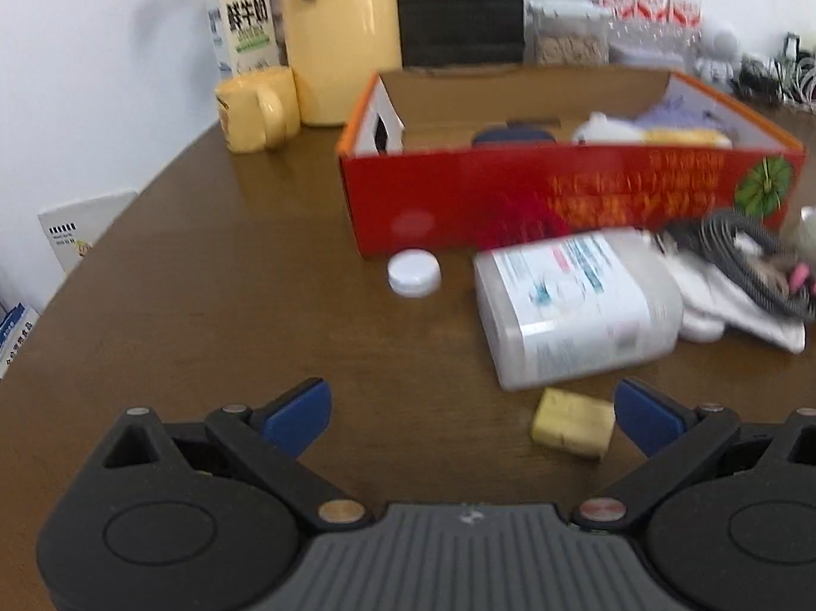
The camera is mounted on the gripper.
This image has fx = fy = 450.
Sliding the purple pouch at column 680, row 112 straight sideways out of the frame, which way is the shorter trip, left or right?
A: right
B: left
A
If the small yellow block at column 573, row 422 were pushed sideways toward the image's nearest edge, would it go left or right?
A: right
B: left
A
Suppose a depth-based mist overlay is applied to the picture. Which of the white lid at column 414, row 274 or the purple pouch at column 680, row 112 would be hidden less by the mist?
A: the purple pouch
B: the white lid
B
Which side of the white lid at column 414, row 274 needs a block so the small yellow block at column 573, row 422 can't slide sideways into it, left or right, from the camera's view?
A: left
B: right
B
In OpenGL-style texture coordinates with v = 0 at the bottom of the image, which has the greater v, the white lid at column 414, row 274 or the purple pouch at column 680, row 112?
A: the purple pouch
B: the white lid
A
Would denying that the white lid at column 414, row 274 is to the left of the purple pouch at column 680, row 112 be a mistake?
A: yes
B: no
A
